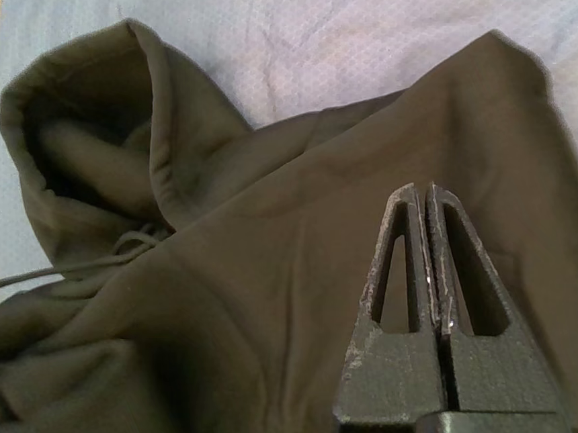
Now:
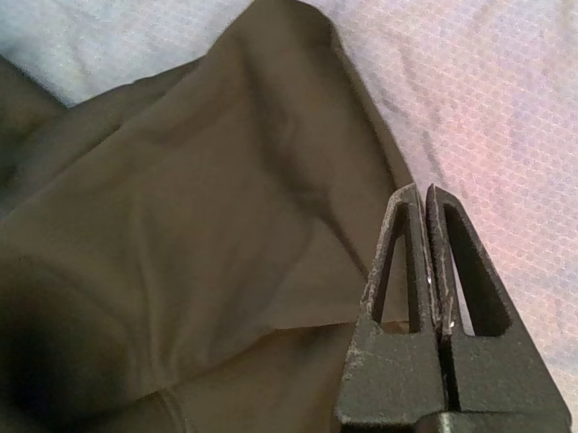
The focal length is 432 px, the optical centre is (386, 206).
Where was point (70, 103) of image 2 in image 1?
[254, 123]
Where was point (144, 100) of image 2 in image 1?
[330, 129]
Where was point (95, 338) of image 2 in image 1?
[233, 365]
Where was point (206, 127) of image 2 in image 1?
[391, 166]
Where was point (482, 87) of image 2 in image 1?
out of view
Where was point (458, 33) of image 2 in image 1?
out of view
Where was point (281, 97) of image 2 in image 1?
[484, 145]
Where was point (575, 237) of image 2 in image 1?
out of view
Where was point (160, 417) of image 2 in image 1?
out of view
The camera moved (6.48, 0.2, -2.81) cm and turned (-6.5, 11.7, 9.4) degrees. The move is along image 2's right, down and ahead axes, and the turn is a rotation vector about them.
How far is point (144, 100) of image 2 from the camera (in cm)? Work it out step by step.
Match in image 1: (330, 129)
Lens distortion: small
Corrected for the turn = (330, 129) rotated by (6.5, -11.7, -9.4) degrees = (217, 90)
Parallax in x = 217 - 144 = 73 px
Pixels from centre = 217 - 386 = -169 px
Depth = (focal length × move right - pixels from centre × move ahead) / parallax = (432 × 6.48 - (-169) × (-2.81)) / 73 = (2799.36 - 474.89) / 73 = 2324.47 / 73 = 31.8 cm
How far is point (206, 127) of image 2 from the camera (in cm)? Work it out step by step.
Match in image 1: (391, 166)
Lens distortion: small
Corrected for the turn = (391, 166) rotated by (6.5, -11.7, -9.4) degrees = (290, 122)
Parallax in x = 290 - 206 = 84 px
Pixels from centre = 290 - 386 = -96 px
Depth = (focal length × move right - pixels from centre × move ahead) / parallax = (432 × 6.48 - (-96) × (-2.81)) / 84 = (2799.36 - 269.76) / 84 = 2529.6 / 84 = 30.1 cm
